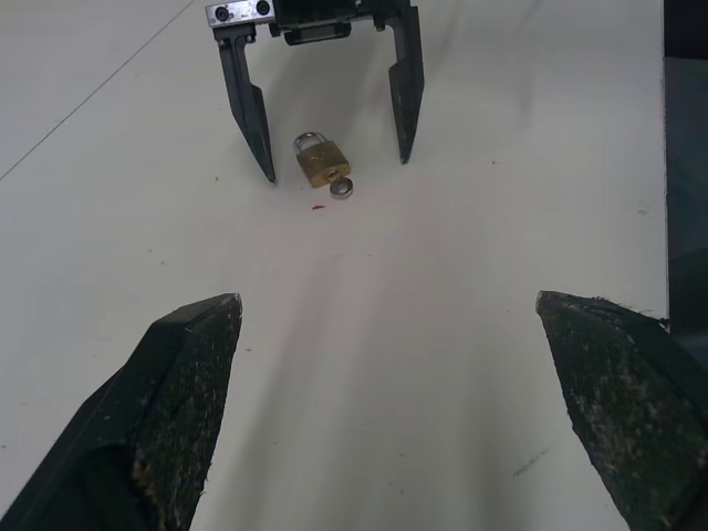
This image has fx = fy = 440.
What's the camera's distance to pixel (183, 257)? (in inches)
About 8.6 in.
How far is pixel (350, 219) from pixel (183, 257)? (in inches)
About 3.4 in.
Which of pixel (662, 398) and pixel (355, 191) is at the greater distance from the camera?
Pixel (355, 191).
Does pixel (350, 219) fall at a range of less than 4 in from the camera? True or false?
False.
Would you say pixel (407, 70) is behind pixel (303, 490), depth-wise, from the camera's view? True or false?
True.
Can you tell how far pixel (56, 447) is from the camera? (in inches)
About 2.2 in.
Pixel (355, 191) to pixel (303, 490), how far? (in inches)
About 5.6 in.
